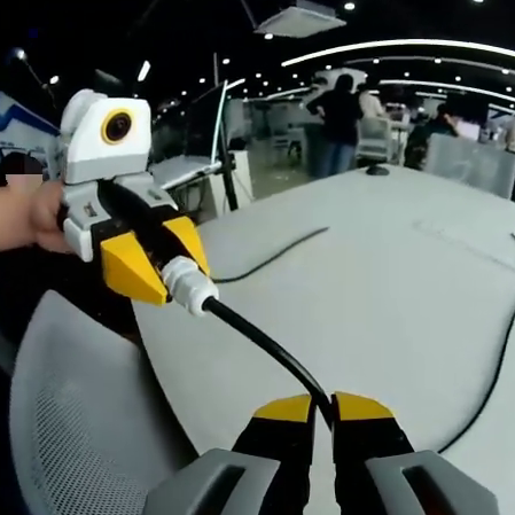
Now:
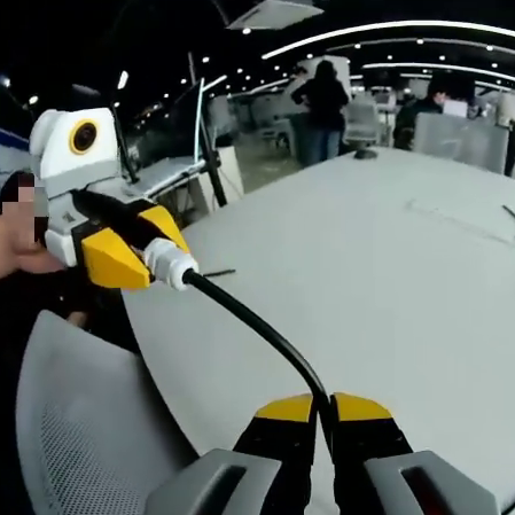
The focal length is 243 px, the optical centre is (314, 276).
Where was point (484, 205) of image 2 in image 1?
[489, 229]
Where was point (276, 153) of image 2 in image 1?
[288, 161]
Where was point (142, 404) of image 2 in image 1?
[141, 395]
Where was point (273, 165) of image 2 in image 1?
[283, 173]
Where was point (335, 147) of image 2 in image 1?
[346, 160]
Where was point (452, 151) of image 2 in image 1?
[461, 174]
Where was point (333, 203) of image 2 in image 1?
[343, 217]
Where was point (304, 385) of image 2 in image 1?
[307, 389]
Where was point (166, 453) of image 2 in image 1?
[162, 446]
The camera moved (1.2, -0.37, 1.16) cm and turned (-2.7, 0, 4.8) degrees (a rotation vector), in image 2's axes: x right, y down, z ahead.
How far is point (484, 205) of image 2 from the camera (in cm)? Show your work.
Match in image 1: (489, 229)
Lens distortion: too large to triangulate
Estimated depth ≈ 50.4 cm
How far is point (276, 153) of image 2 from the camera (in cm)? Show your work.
Match in image 1: (288, 161)
Lens distortion: too large to triangulate
Estimated depth ≈ 410.9 cm
